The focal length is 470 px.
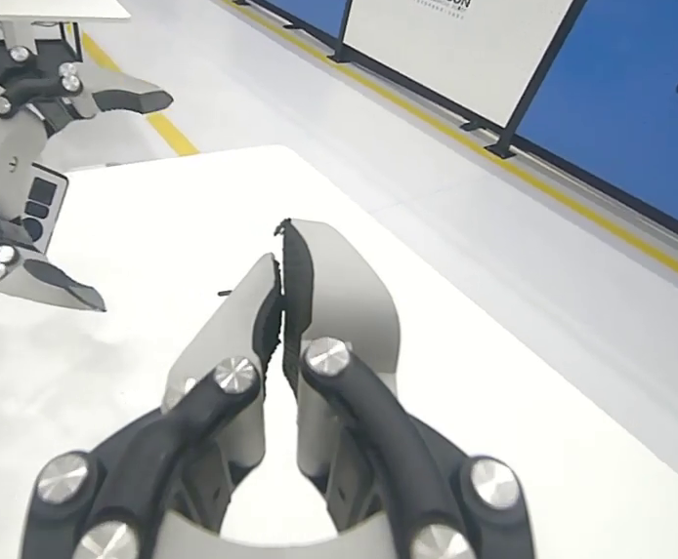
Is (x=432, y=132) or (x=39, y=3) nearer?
(x=39, y=3)

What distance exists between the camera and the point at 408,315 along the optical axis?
49.8 cm

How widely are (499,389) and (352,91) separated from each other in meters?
2.383

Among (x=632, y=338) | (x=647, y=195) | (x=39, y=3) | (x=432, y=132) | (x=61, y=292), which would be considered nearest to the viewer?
(x=61, y=292)

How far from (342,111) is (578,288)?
1.378 meters

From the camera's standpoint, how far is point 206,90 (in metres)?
2.141

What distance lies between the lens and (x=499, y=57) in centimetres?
225.4

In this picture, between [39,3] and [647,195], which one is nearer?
[39,3]

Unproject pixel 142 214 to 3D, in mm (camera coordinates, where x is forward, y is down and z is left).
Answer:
(499, -81, 235)

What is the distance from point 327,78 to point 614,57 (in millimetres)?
1379

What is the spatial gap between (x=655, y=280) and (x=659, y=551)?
174.2cm

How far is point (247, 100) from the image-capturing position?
215.7 cm

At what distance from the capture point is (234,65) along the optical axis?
241.8 centimetres

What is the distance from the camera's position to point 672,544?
1.257 ft

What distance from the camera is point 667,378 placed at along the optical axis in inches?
58.16

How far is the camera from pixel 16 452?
28.9cm

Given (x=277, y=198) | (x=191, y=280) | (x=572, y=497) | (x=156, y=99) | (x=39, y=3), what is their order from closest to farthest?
(x=156, y=99) < (x=572, y=497) < (x=191, y=280) < (x=277, y=198) < (x=39, y=3)

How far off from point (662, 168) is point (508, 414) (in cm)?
204.7

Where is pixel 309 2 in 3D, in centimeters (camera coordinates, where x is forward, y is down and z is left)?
(291.4, -191.5, 20.3)

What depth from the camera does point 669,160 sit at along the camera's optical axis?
6.467 feet

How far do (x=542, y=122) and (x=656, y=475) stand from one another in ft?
7.113

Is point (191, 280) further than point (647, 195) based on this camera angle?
No

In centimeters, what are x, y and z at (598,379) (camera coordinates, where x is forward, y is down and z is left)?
(141.3, 28.6, -75.5)
